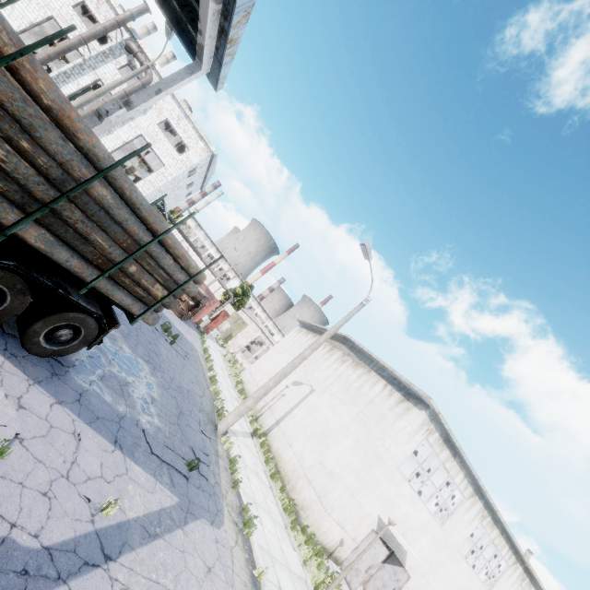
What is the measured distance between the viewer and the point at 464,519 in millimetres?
16453

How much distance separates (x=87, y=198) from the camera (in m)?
4.77

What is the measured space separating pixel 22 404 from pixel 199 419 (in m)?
7.32

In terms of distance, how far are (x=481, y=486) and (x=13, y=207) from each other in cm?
2164

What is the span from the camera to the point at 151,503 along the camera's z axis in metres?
5.88

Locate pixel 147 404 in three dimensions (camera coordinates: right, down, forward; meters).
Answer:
(-4.34, 3.20, 8.65)

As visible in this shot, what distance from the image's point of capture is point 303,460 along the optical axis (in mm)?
15664

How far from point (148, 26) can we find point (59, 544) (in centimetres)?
10382

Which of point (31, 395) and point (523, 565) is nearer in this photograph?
point (31, 395)

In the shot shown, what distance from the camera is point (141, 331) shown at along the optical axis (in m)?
13.0

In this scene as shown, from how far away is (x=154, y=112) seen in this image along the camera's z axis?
24.5 meters

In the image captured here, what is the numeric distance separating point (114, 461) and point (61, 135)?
576 centimetres

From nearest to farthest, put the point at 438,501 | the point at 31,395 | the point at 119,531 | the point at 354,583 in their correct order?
the point at 119,531
the point at 31,395
the point at 354,583
the point at 438,501

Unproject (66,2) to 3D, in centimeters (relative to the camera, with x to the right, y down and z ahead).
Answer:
(-1668, -2139, 2156)

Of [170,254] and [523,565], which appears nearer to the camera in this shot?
[170,254]

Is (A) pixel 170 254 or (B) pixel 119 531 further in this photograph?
(A) pixel 170 254

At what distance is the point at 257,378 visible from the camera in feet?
83.3

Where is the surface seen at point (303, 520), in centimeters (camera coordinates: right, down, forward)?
(39, 997, 1305)

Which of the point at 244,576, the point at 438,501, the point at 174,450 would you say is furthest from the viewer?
the point at 438,501

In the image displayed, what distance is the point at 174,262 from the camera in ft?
21.4

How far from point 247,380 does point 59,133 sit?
952 inches

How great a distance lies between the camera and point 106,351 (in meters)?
8.77

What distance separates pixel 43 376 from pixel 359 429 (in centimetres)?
1366
